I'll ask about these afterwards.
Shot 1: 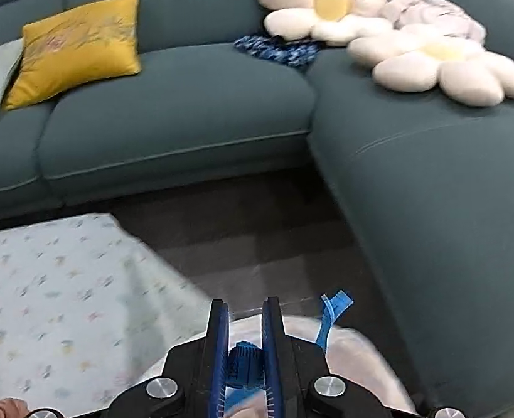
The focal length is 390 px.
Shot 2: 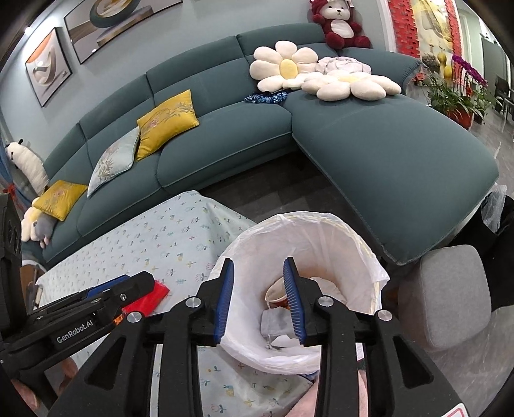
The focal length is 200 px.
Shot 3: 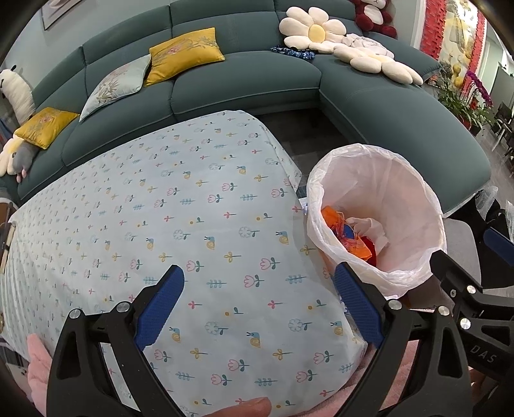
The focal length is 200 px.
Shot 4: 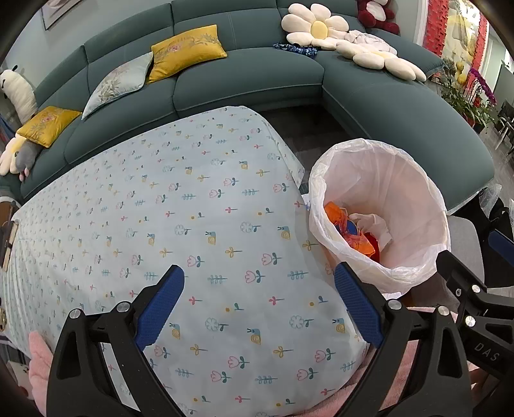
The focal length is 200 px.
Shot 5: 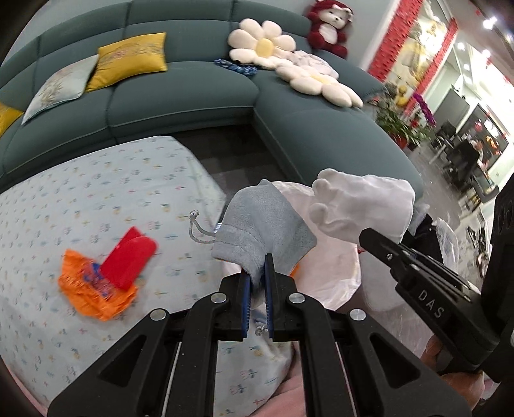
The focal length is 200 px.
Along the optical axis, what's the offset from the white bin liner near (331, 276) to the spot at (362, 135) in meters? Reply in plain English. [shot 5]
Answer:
The difference in camera distance, the spot at (362, 135) minus the white bin liner near (331, 276), is 0.361 m.
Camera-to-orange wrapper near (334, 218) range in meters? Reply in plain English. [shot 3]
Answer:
The camera depth at the orange wrapper near (334, 218) is 0.399 m.
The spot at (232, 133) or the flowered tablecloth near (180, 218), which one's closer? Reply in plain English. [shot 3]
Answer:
Of the two, the flowered tablecloth near (180, 218) and the spot at (232, 133), the one nearest the camera is the flowered tablecloth near (180, 218).
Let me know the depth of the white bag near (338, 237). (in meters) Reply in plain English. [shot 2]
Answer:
The estimated depth of the white bag near (338, 237) from the camera is 0.316 m.
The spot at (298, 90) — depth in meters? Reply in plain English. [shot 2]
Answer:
The distance between the camera and the spot at (298, 90) comes out to 0.955 m.
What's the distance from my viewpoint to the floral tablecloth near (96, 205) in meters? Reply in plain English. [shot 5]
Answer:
The estimated depth of the floral tablecloth near (96, 205) from the camera is 0.280 m.
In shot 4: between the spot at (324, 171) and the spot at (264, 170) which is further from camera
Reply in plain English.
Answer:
When the spot at (324, 171) and the spot at (264, 170) are compared by camera distance, the farther is the spot at (264, 170).
